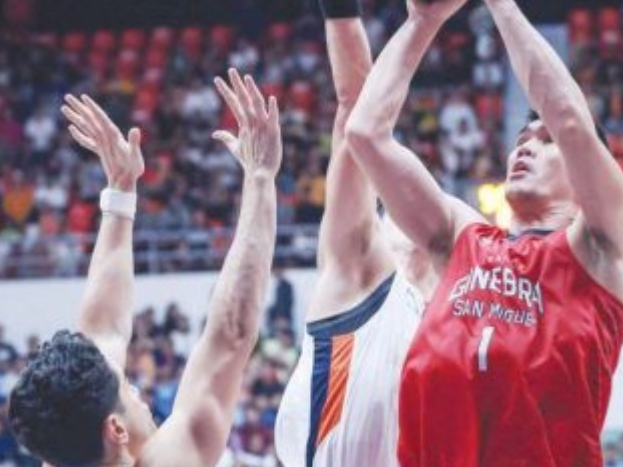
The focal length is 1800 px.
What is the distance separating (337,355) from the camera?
517cm

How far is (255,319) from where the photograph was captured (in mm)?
4055

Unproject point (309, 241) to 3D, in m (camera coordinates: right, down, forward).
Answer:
(-0.02, 0.09, 19.93)

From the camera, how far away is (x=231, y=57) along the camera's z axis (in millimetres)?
24071

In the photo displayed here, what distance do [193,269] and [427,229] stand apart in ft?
50.8

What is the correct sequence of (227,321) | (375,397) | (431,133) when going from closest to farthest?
(227,321)
(375,397)
(431,133)

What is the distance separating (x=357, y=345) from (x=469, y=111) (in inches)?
676

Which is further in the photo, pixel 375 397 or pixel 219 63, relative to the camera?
pixel 219 63

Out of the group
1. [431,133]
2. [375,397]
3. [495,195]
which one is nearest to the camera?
[375,397]

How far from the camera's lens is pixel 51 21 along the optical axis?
25.4 m

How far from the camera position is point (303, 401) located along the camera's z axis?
5.22 metres

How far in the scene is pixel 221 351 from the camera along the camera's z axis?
3975mm

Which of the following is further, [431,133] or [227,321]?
[431,133]

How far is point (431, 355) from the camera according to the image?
173 inches

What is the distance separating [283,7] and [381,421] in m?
20.1

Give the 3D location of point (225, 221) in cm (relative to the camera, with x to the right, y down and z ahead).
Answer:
(-100, -14, 2106)

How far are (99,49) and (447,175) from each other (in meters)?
5.76

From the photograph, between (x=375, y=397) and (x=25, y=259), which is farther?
(x=25, y=259)

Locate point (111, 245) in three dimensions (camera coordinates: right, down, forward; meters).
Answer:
(-0.54, 0.03, 4.85)

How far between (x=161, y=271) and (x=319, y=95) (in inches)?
162

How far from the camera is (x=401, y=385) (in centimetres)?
446

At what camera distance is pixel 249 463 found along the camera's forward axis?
17.0 metres

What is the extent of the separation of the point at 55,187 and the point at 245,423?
5.46 meters
